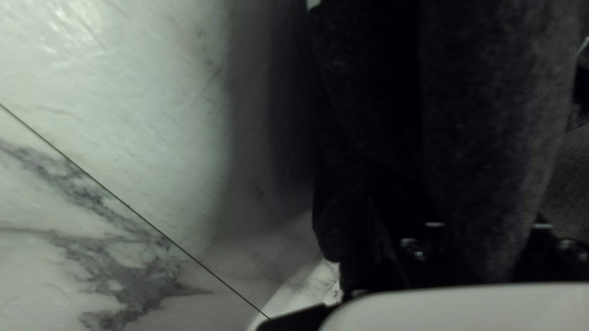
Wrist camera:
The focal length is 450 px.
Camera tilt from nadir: 56 degrees
